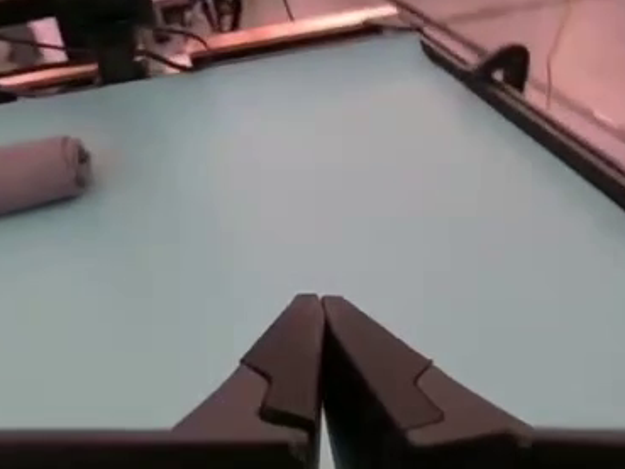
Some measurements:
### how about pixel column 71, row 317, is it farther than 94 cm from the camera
no

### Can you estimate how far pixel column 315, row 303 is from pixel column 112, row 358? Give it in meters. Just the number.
0.29

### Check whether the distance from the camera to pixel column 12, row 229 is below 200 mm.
no

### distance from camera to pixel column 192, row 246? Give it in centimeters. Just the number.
44

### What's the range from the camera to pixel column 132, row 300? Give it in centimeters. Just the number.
39

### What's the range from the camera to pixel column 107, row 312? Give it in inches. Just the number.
15

